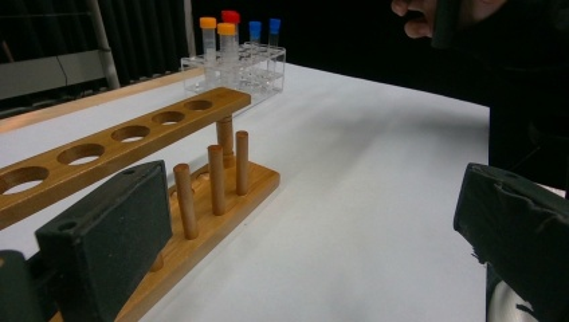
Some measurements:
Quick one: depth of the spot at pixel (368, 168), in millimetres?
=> Maybe 321 millimetres.
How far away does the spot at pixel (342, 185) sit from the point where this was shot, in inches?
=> Approximately 11.5 inches.
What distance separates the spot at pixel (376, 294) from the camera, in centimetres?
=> The spot at pixel (376, 294) sits about 19.3 centimetres away.
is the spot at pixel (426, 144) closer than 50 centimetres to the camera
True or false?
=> true
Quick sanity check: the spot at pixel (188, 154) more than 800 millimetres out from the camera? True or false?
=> false
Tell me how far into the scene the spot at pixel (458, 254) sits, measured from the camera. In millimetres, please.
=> That's 225 millimetres.
